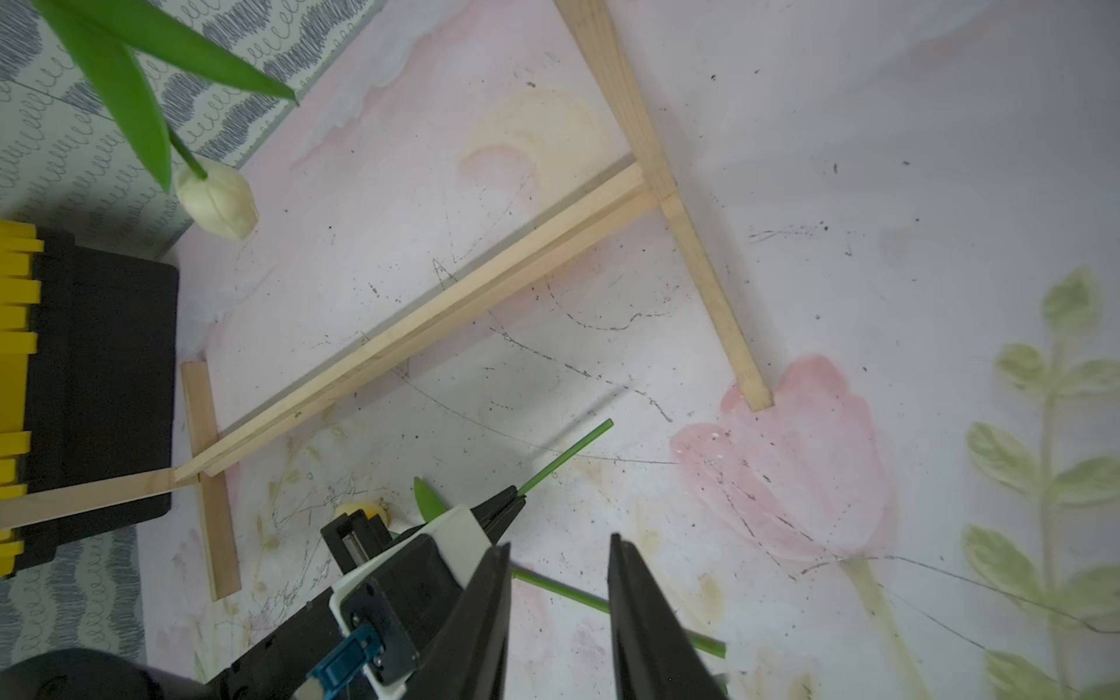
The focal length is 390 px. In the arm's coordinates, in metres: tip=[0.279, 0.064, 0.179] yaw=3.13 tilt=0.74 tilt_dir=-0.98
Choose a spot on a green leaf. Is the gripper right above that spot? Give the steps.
Green leaf: pixel (1001, 455)
Where the gripper would land: (679, 463)
Error right in the image ≈ 0.143 m
Error up in the image ≈ 0.014 m
Image right, in the arm's axes = (cos(yaw), sin(yaw)) = (cos(3.13), sin(3.13)) = (-1.000, 0.012)
Image up, in the arm's axes = (-sin(yaw), cos(yaw)) = (-0.012, -1.000)
Move = error right × image right + error up × image up = 0.143 × (-1.000, 0.012) + 0.014 × (-0.012, -1.000) = (-0.143, -0.012) m
Goal = tip + move = (0.279, 0.064) + (-0.143, -0.012) = (0.136, 0.052) m
Distance to move = √((-0.143)² + (-0.012)²) = 0.144 m
Lined up (within 0.02 m)? 0.144 ≥ 0.02, so no
